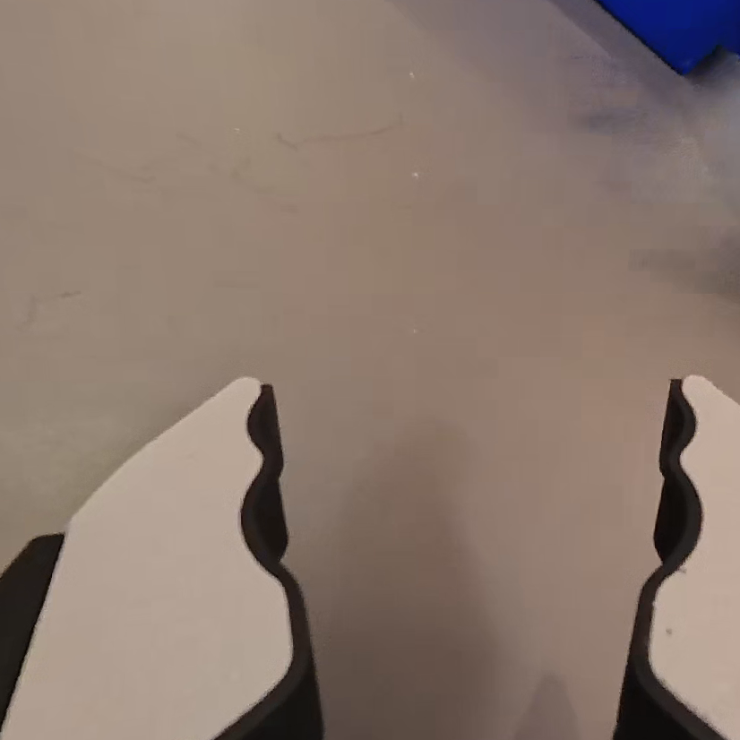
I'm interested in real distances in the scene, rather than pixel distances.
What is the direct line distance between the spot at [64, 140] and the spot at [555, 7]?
The distance is about 0.250 m.
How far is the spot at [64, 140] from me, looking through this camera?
Around 0.228 m.
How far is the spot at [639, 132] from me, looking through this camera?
The camera is 0.330 m from the spot at [639, 132].
